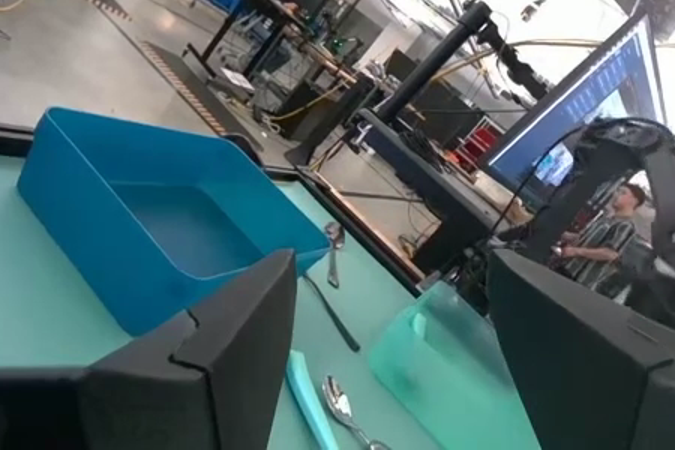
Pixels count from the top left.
The separation between the fingertips and the silver spoon at (336, 399) measures 13.8 in.
